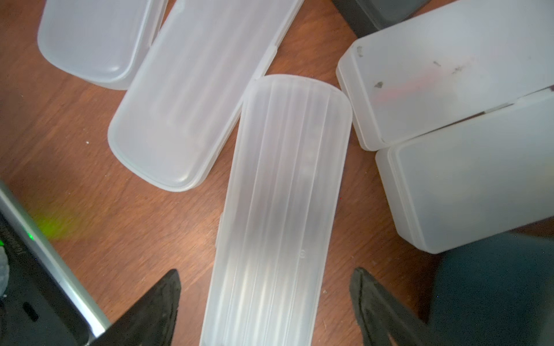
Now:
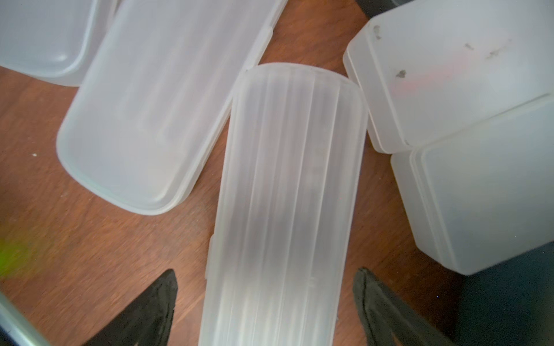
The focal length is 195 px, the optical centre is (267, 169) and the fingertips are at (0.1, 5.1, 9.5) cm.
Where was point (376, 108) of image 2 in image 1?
[360, 112]
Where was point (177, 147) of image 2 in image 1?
[197, 140]
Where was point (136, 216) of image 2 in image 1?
[163, 193]
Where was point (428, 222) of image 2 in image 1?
[403, 210]
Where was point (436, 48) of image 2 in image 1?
[409, 64]
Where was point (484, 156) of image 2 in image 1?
[452, 155]
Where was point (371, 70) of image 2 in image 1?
[355, 81]
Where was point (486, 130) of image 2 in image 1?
[452, 133]
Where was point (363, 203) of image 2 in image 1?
[350, 192]
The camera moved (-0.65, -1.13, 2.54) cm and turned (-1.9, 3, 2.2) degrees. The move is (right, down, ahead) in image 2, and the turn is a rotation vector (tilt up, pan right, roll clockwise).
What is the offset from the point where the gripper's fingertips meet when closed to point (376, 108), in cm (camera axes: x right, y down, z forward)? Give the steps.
Same point in image 1: (360, 112)
Lens distortion: small
With the camera's turn undone = (360, 112) rotated by (1.9, -3, -2.2) degrees = (346, 103)
Disparity in x = 346 − 376 = -30 px
Pixels from centre = 346 − 267 = 79 px
Depth = (focal length × move right − pixels from centre × move ahead) ÷ disparity = (195 × (-0.65) − 79 × 2.54) ÷ (-30) = (-126.75 − 200.66) ÷ (-30) = -327.41 ÷ (-30) = 10.9 cm
Right of the camera ≈ 6.1 cm
Down from the camera ≈ -3.2 cm
From the fingertips = (right, down, depth) − fingertips = (6.1, -3.2, 10.9) − (0.1, 5.1, 9.5) = (6.0, -8.3, 1.4) cm
Between the fingers? no
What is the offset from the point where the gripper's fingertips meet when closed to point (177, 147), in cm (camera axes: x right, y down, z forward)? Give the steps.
Same point in image 1: (197, 140)
Lens distortion: small
With the camera's turn undone = (197, 140) rotated by (1.9, -3, -2.2) degrees = (184, 136)
Disparity in y = 136 − 147 = -11 px
Pixels from centre = 136 − 169 = -33 px
Depth = (focal length × move down − pixels from centre × move ahead) ÷ disparity = (195 × (-1.13) − (-33) × 2.54) ÷ (-11) = (-220.35 − (-83.82)) ÷ (-11) = -136.53 ÷ (-11) = 12.4 cm
Right of the camera = (x − centre x) × depth ÷ focal length = (177 − 267) × 12.4 ÷ 195 = -5.7 cm
Down from the camera = (y − centre y) × depth ÷ focal length = (147 − 169) × 12.4 ÷ 195 = -1.4 cm
From the fingertips = (right, down, depth) − fingertips = (-5.7, -1.4, 12.4) − (0.1, 5.1, 9.5) = (-5.8, -6.5, 2.9) cm
Between the fingers? no
